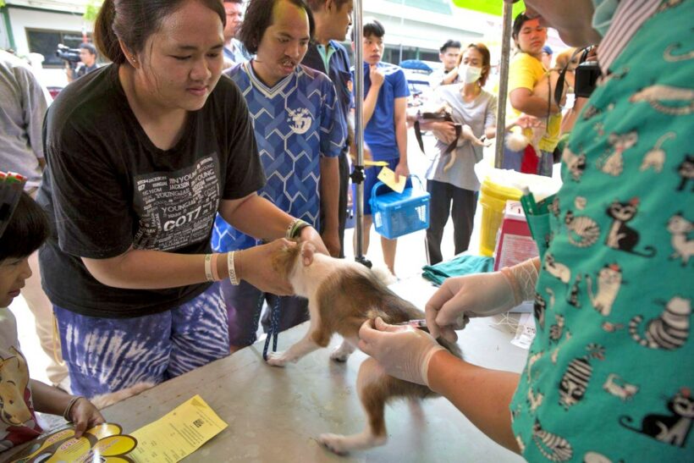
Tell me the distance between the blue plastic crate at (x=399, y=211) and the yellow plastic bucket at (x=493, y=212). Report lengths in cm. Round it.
95
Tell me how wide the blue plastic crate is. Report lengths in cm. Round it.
30
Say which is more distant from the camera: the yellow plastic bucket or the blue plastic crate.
blue plastic crate
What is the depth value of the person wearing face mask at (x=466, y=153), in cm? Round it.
280
